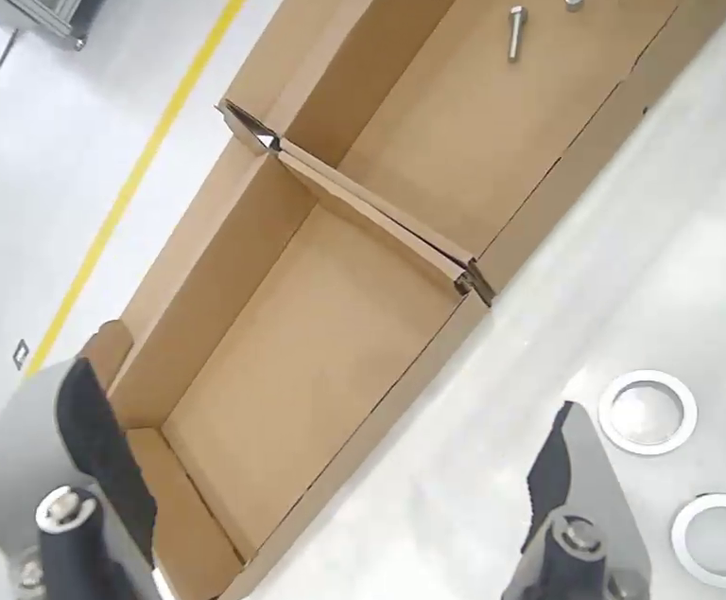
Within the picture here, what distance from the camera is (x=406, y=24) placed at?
421mm

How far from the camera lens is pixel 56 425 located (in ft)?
0.25

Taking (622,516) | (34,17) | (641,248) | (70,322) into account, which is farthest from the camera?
(34,17)

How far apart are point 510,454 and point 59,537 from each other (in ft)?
0.94

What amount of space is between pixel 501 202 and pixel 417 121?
115 mm

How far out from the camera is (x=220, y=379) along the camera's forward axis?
1.447 feet

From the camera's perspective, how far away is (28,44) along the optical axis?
2861mm

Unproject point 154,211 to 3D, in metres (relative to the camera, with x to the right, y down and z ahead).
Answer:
(-0.846, -0.362, 1.846)

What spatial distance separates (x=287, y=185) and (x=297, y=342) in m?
0.14

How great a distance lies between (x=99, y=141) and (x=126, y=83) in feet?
0.97

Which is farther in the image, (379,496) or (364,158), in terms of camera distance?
(364,158)

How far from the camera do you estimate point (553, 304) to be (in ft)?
1.05

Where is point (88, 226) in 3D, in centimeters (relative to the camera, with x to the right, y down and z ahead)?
(-126.1, -34.7, 204.0)

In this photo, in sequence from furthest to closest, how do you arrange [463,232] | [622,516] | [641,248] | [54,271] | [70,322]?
[54,271]
[70,322]
[463,232]
[641,248]
[622,516]

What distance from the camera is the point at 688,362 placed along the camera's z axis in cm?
27.2

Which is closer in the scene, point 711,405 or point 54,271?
point 711,405

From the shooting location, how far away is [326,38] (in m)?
0.52

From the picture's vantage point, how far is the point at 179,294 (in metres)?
0.42

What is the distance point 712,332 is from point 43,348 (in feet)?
7.96

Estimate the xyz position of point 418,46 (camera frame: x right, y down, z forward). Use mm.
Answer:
(47, -220, 437)

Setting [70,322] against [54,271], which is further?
[54,271]

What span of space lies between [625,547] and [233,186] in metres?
0.60

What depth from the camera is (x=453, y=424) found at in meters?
0.32
